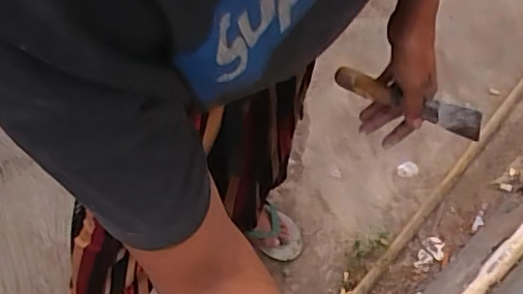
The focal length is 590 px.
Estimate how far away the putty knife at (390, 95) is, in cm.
62.9
